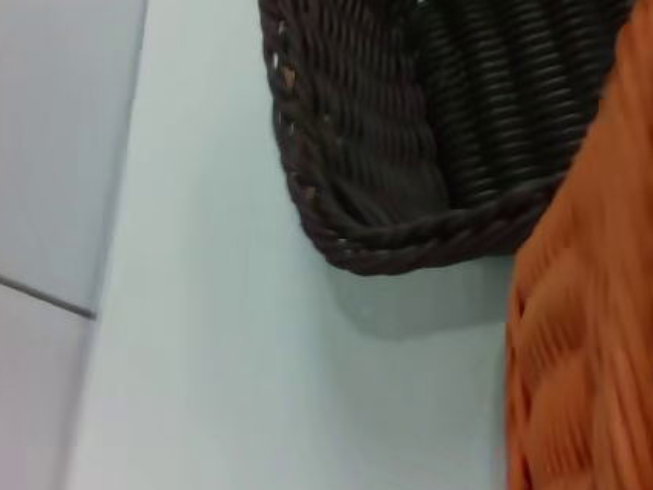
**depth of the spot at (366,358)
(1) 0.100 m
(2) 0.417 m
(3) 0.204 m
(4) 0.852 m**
(2) 0.417 m

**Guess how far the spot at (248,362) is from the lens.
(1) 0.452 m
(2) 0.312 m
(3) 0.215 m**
(1) 0.452 m

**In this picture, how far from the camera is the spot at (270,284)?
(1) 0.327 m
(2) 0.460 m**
(2) 0.460 m

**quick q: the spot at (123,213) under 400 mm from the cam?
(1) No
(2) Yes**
(1) No

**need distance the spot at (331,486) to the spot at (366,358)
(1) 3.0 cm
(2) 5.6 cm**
(2) 5.6 cm

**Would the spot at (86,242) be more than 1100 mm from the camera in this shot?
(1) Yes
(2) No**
(2) No

